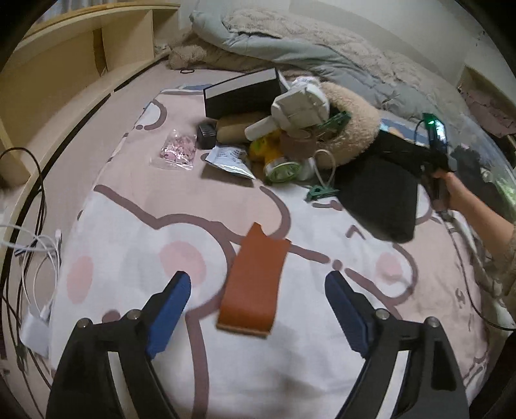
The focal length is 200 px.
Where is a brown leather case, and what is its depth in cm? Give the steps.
Position in the image: (254, 284)
Opposite edges: (227, 273), (279, 285)
Apparent size = √((279 - 227)² + (285 - 273)²) = 53 px
True size ≈ 4.5 cm
Depth = focal length · true size / apparent size = 200 · 4.5 / 53 = 17.0 cm
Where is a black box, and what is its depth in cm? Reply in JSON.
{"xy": [242, 93], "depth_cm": 22.2}
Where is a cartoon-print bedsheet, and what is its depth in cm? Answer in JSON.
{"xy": [135, 258], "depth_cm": 15.5}
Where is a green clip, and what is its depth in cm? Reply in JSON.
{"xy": [320, 193], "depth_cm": 24.9}
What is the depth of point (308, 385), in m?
0.119
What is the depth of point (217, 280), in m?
0.167
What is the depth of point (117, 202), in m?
0.172
